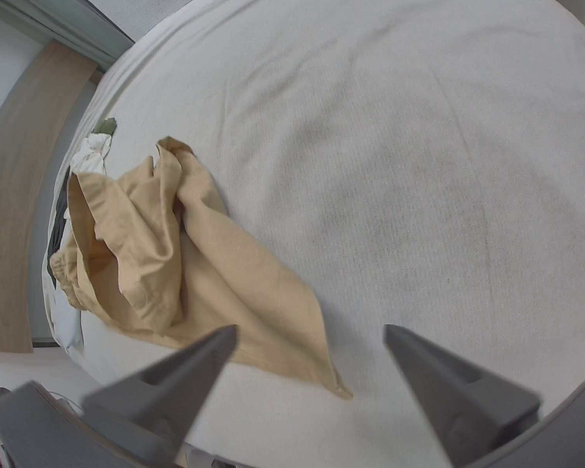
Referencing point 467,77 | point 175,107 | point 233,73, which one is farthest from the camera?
point 175,107

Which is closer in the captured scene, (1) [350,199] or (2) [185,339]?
(1) [350,199]

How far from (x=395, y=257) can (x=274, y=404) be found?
0.158 metres

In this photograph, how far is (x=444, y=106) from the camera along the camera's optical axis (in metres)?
0.123

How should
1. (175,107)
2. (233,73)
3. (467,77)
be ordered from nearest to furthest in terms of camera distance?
(467,77), (233,73), (175,107)

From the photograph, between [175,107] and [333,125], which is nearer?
[333,125]

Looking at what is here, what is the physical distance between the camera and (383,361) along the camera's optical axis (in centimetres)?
12.2

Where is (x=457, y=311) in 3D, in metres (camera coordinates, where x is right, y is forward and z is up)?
(0.112, 0.107, -0.054)

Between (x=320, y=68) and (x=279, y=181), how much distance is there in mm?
138

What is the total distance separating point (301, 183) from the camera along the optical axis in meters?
0.161

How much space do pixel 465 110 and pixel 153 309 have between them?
31.5cm

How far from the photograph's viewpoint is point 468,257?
10.8 cm

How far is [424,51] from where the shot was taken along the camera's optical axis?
0.136m

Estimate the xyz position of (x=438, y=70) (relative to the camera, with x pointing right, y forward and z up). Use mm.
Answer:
(138, 128, 158)

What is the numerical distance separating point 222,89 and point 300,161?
177 mm

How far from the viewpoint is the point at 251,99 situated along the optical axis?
0.663ft

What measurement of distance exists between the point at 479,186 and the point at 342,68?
0.567 feet

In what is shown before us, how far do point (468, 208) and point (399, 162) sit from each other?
61mm

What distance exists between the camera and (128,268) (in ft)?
0.474

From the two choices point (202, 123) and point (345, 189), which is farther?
point (202, 123)

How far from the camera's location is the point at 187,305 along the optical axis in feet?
0.575

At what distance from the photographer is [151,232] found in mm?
150

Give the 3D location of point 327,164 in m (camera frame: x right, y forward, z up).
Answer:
(0.028, 0.155, 0.056)
